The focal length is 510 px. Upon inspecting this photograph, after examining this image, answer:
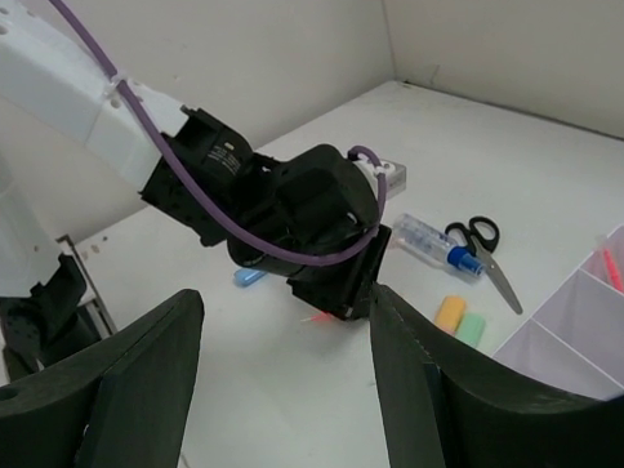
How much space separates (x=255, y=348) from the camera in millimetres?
565

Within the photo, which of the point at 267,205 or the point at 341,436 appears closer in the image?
the point at 267,205

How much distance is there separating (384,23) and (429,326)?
3.436 ft

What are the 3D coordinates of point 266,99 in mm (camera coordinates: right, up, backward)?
(-86, 253, -957)

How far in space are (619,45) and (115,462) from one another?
803mm

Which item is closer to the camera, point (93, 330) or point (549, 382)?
point (549, 382)

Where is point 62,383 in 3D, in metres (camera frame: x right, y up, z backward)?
(-0.039, -0.024, -0.079)

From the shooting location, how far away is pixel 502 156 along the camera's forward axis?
2.472ft

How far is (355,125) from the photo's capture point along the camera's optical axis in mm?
936

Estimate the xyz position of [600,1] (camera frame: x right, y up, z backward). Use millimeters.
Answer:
(383, 308, -674)

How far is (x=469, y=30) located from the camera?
0.88m

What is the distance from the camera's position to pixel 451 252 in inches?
22.74

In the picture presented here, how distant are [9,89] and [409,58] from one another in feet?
2.78

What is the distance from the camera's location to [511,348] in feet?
1.34

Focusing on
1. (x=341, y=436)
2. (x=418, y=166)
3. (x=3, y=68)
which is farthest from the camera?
(x=418, y=166)

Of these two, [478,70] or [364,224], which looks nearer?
[364,224]

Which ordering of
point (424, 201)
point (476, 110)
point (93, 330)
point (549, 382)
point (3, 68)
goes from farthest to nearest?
point (476, 110) → point (424, 201) → point (93, 330) → point (549, 382) → point (3, 68)

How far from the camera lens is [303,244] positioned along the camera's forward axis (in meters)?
0.39

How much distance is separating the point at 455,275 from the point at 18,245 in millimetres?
455

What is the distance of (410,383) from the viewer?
9.2 centimetres

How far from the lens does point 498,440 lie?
51 millimetres

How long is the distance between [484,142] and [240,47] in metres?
0.44

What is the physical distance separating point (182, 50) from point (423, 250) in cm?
52.1
